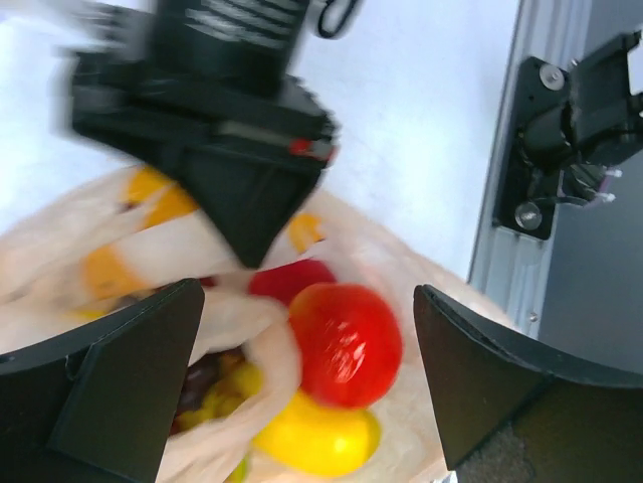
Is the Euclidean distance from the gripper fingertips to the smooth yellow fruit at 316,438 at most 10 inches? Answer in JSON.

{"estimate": true}

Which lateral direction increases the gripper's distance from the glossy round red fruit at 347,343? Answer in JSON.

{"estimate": "left"}

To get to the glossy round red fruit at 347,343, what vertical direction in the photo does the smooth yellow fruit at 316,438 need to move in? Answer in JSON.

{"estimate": "up"}

